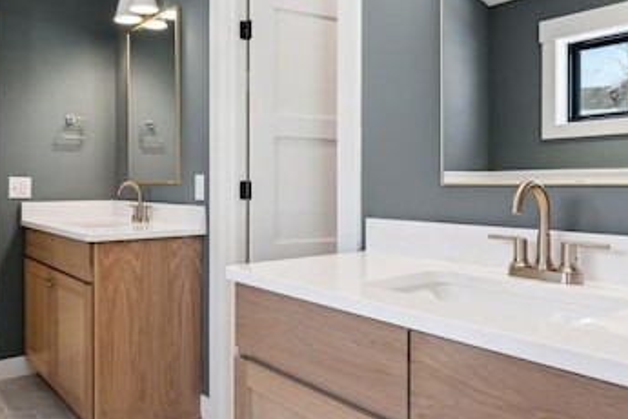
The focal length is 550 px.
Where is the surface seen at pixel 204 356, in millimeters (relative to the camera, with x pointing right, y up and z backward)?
(-504, -664, -2485)

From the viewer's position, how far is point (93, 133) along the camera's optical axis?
125 inches

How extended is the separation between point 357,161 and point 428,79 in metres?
0.33

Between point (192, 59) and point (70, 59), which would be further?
point (70, 59)

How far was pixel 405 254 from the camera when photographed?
1588 millimetres

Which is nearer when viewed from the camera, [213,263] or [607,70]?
[607,70]

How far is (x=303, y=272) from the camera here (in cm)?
124

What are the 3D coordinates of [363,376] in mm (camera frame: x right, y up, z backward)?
(80, -290, -997)

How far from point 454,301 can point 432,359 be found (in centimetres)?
45

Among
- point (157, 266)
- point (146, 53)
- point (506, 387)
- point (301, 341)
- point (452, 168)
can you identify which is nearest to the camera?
point (506, 387)

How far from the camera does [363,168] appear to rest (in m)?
1.75

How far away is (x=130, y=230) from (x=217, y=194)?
1.37 feet

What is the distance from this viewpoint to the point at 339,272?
1.27 m

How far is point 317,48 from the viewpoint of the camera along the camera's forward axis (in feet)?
8.67

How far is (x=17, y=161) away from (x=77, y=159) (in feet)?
1.12

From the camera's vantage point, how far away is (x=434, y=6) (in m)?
1.55

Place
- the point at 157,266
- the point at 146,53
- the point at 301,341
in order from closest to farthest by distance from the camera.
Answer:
the point at 301,341, the point at 157,266, the point at 146,53

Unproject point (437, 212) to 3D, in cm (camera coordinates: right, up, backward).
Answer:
(32, -1, -156)

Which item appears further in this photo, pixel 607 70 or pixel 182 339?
pixel 182 339

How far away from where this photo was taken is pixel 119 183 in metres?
3.22

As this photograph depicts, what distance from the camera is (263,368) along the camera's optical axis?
1.21 meters

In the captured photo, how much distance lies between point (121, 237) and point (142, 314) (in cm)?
35

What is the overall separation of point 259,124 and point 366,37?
0.82 meters
